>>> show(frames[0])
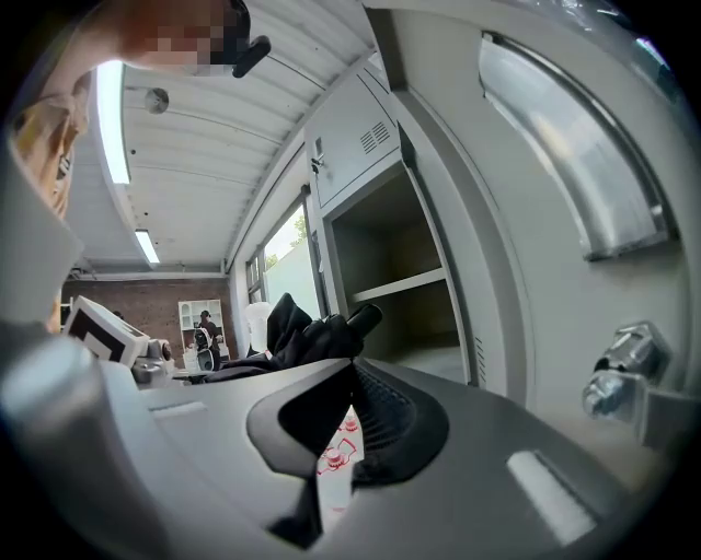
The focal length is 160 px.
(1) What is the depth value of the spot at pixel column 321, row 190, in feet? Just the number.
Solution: 1.4
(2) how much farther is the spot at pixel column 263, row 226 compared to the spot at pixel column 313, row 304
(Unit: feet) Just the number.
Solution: 1.8
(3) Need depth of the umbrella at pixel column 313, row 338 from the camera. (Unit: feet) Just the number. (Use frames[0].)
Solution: 0.5
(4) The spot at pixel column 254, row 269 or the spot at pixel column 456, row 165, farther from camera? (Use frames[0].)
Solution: spot at pixel column 254, row 269
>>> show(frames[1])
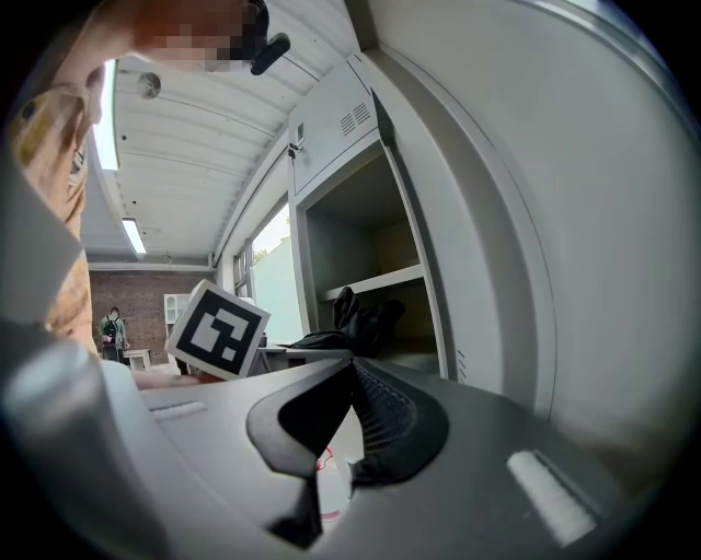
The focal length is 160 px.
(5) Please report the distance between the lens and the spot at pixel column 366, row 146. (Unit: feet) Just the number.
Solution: 0.8
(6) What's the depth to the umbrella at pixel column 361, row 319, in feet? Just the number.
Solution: 0.8
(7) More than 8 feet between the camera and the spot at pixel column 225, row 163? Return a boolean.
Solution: false
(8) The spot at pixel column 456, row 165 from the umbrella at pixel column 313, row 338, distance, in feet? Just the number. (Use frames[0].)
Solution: 0.7
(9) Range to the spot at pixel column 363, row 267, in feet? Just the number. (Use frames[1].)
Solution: 1.8
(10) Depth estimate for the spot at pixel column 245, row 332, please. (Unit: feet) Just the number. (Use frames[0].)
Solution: 9.7
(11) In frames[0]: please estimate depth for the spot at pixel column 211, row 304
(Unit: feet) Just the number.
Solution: 10.6
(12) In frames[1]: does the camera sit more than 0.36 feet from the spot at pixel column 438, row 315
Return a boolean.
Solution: true
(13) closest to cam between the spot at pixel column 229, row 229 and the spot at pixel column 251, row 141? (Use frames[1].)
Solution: spot at pixel column 251, row 141
